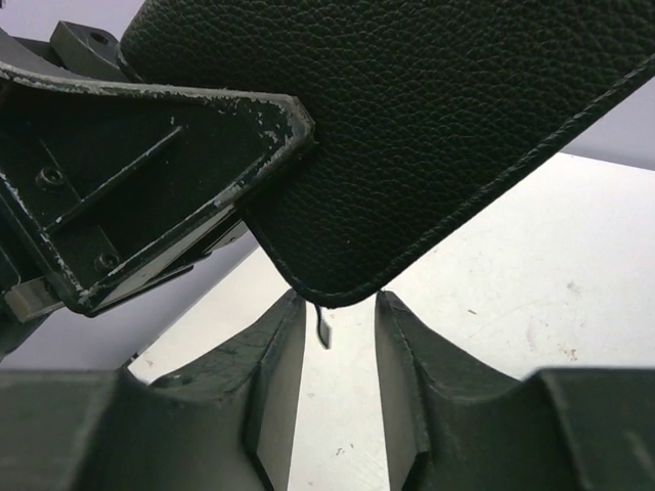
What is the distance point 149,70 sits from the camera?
0.428 feet

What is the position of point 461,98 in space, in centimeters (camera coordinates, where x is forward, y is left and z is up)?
(9.9, -3.0, 3.3)

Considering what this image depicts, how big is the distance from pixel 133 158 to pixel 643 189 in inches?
28.36

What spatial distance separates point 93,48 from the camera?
6.39 inches

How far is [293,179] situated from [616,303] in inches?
21.32

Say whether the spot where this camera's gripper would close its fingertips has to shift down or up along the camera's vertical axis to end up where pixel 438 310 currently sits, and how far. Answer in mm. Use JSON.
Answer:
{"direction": "down", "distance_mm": 69}

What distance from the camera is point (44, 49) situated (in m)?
0.17

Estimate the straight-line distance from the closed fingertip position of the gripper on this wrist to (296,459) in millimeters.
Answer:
427

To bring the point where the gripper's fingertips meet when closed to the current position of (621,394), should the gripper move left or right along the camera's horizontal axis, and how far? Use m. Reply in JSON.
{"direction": "right", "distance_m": 0.018}

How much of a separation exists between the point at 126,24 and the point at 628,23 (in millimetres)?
656

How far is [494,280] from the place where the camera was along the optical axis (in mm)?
596

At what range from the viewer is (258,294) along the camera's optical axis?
0.72m

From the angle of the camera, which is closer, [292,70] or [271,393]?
[271,393]

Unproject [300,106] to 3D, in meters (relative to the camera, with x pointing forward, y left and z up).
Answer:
(0.110, 0.007, 0.034)

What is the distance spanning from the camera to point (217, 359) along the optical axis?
88 millimetres

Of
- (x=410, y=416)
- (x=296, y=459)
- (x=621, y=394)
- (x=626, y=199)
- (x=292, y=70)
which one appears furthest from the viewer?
(x=626, y=199)

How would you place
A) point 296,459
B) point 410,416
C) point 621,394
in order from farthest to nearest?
point 296,459 → point 410,416 → point 621,394

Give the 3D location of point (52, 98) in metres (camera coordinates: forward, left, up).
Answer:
(0.132, 0.080, 0.043)

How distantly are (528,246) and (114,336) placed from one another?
26.09 inches

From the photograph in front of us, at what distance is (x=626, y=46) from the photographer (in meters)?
0.09

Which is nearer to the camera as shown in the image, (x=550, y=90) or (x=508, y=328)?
(x=550, y=90)

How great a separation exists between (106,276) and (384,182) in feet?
0.26

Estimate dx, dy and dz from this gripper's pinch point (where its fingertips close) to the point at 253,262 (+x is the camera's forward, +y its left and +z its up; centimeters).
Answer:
(63.1, 13.2, -1.1)

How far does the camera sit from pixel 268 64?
0.377 feet

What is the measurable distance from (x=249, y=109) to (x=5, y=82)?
7.3cm

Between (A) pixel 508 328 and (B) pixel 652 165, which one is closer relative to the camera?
(A) pixel 508 328

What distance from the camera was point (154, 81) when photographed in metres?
0.13
